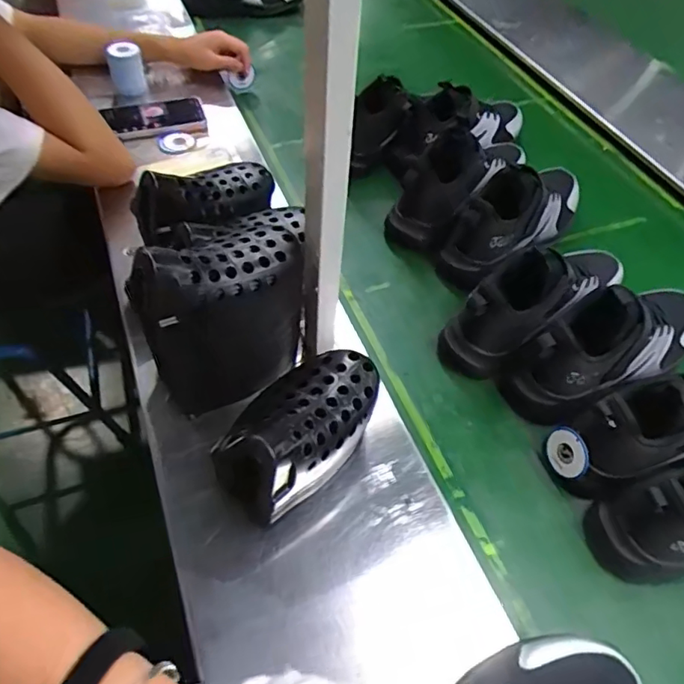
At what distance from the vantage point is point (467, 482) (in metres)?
0.528

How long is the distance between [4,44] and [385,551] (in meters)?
0.672

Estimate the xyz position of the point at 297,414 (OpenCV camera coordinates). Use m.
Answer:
(-0.034, 0.055, 0.406)

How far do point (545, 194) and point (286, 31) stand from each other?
0.708 meters

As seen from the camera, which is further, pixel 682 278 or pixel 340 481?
pixel 682 278

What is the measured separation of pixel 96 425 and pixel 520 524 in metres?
1.137

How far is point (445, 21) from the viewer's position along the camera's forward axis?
1126 millimetres

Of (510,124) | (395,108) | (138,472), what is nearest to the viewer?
(395,108)

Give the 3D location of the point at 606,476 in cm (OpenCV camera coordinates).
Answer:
(24.8, 12.6, 50.3)

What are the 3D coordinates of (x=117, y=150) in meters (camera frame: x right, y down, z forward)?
(-0.313, -0.267, 0.748)

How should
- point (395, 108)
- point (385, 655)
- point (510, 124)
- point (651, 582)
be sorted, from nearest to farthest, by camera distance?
point (651, 582) → point (385, 655) → point (395, 108) → point (510, 124)

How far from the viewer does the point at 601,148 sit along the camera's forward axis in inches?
36.45

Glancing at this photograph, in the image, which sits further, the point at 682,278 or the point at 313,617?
the point at 682,278

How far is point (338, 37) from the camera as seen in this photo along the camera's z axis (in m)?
0.313

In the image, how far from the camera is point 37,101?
2.200 feet

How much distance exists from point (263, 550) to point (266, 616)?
0.049 meters

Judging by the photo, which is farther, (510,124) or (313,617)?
(510,124)

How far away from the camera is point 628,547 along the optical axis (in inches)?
18.00

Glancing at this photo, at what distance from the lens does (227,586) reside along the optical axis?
430 mm

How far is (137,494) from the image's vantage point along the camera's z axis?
127.0cm

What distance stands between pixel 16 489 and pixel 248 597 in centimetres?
109.1

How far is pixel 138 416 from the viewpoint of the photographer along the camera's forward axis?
1368mm

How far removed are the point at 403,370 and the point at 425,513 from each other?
18.3 centimetres
